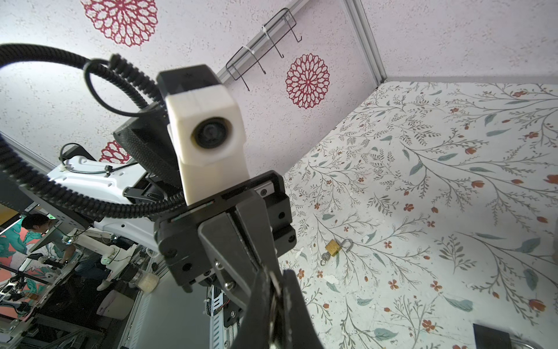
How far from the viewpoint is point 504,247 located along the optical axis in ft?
0.848

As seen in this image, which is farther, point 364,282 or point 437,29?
point 437,29

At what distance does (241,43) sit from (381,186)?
0.554m

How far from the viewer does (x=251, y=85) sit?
2.157 feet

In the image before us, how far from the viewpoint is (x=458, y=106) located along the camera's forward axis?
44.3 centimetres

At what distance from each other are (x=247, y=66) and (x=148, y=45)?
27.6 cm

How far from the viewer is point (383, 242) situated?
0.357 meters

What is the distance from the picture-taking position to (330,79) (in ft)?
2.389

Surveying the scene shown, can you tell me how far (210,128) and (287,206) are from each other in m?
0.097

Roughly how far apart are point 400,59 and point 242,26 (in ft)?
1.711

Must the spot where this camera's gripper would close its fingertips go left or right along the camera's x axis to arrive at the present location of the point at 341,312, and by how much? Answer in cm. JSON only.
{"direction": "right", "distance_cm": 10.9}

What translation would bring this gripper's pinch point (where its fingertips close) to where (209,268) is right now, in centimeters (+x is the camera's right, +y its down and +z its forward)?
(-5.0, 1.9, 5.4)

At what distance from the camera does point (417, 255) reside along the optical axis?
313 mm

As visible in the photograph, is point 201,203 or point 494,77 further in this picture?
point 494,77

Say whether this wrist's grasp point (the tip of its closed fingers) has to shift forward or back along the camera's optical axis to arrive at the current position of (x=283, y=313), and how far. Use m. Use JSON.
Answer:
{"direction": "back", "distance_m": 0.023}

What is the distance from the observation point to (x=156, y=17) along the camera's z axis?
1.731ft

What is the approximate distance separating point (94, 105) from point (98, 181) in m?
0.447

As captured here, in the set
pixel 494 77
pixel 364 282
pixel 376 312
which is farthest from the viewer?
pixel 494 77

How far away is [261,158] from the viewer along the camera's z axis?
30.03 inches

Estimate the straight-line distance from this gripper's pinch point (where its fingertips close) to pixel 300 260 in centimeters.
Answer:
38.0

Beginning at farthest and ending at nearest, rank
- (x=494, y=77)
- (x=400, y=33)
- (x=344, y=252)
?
(x=400, y=33) → (x=494, y=77) → (x=344, y=252)

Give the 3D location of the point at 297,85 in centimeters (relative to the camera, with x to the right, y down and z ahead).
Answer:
(7.1, -28.5, 70.0)

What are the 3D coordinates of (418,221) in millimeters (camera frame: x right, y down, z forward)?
(248, 86, 343)

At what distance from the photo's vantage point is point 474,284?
25.5 cm

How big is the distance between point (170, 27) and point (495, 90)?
80.1 centimetres

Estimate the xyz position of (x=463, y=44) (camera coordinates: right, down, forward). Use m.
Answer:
(0.449, -0.283, 0.471)
